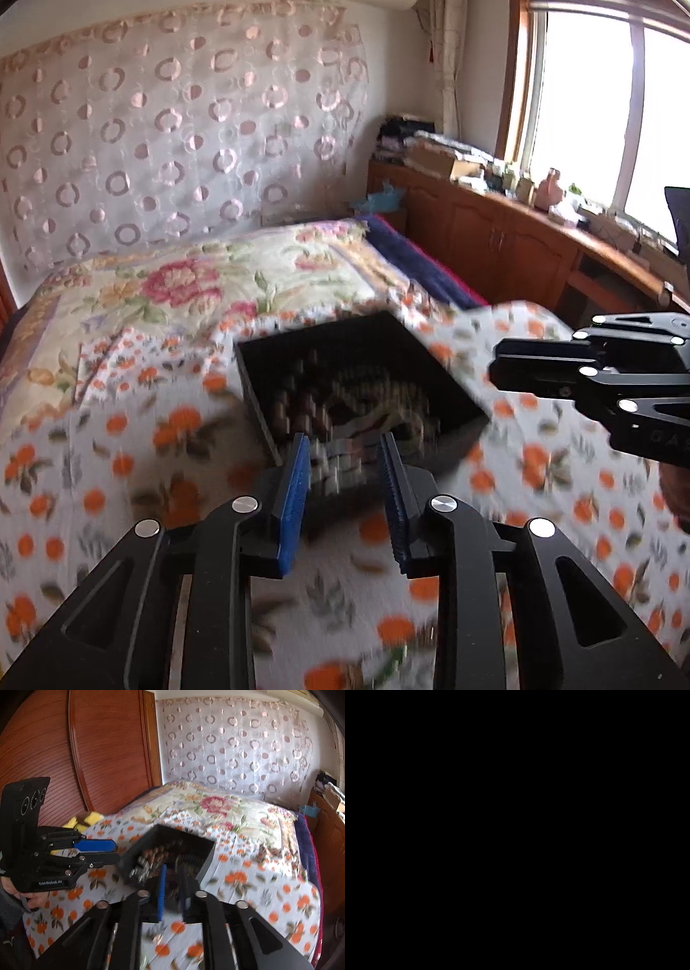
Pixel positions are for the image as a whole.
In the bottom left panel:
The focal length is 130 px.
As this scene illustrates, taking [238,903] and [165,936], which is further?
[165,936]

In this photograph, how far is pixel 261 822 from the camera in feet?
2.603

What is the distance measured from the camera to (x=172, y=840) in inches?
10.68

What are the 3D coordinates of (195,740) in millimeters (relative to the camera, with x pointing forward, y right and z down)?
(1592, 348, -1411)

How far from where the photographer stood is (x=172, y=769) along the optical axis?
2088mm

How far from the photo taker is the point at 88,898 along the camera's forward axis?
0.653 ft

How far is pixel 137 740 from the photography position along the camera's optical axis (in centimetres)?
95.0

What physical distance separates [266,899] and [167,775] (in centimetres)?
237.9

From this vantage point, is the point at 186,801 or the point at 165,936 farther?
the point at 186,801

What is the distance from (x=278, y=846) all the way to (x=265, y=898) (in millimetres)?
629

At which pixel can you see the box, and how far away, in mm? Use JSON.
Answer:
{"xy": [129, 854], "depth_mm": 226}

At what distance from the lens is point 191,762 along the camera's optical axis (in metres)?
1.861

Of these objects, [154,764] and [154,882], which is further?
[154,764]

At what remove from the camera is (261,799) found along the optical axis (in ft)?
5.266

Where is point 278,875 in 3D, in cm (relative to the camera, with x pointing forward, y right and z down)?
(19.7, 22.0, 8.3)

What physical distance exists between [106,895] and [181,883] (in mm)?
193

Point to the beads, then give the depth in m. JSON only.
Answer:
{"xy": [155, 853], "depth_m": 0.254}

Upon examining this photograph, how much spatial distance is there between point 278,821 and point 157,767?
199.6cm

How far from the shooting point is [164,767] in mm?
2141

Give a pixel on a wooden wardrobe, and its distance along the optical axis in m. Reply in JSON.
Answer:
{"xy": [86, 755], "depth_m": 0.631}
